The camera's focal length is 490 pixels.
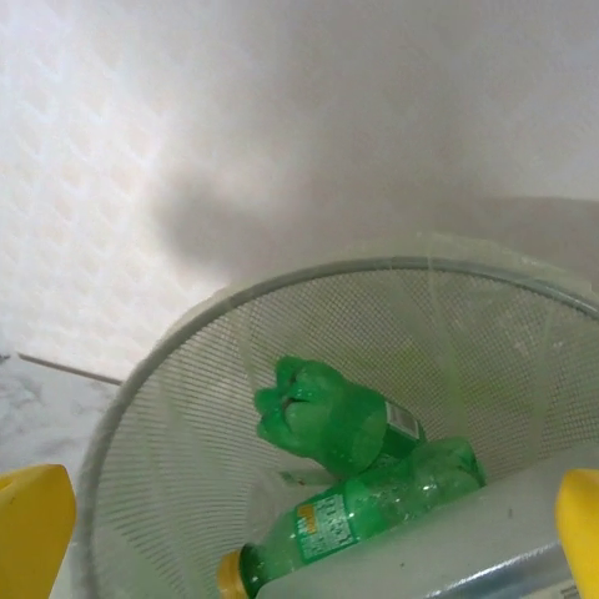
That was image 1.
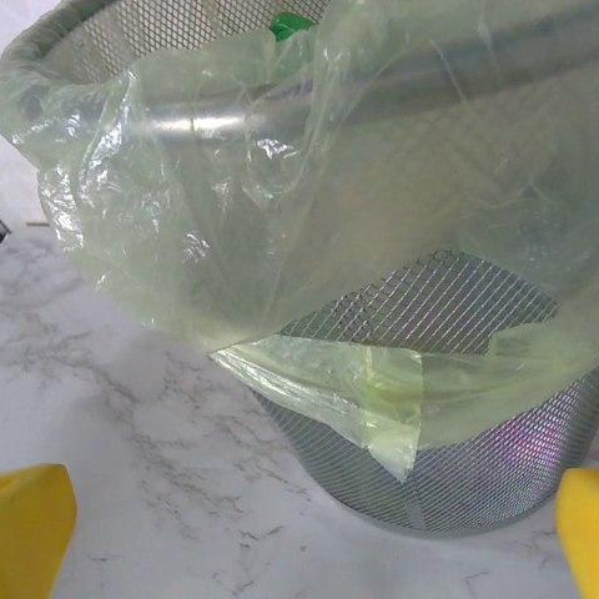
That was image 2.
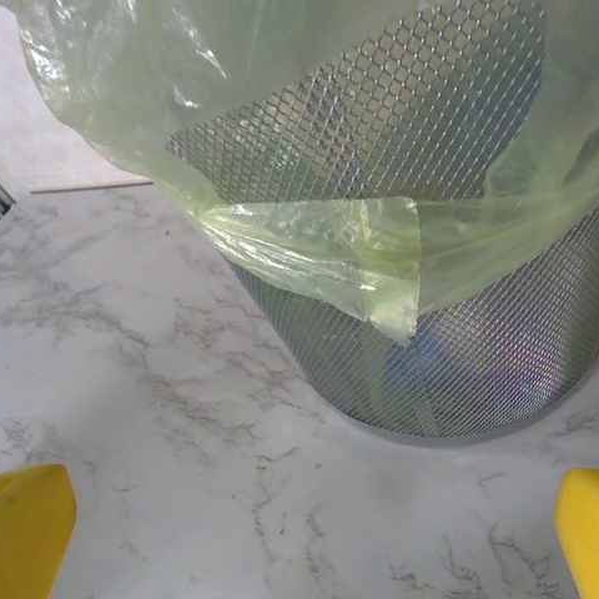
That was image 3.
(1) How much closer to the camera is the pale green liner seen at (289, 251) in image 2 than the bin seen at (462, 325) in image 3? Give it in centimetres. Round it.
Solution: 9 centimetres
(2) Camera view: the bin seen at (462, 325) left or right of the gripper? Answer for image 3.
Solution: right
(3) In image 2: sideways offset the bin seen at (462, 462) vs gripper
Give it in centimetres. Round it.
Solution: right 6 centimetres
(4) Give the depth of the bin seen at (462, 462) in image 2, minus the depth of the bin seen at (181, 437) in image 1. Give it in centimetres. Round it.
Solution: -5 centimetres
